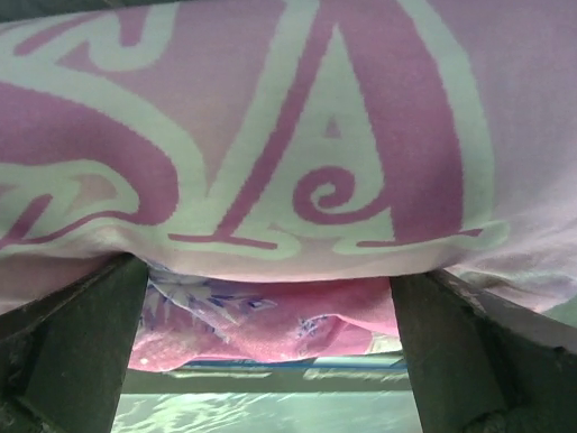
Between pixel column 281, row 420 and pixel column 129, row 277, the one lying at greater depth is pixel column 281, row 420.
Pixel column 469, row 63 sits 8.2 cm from the camera.
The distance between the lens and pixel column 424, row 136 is 8.6 cm.
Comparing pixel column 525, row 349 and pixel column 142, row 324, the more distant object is pixel column 142, row 324.
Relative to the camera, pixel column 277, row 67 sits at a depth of 7.7 cm.
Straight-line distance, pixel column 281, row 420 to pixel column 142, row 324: 30.5 cm.
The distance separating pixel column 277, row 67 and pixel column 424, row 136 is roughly 3.2 cm.
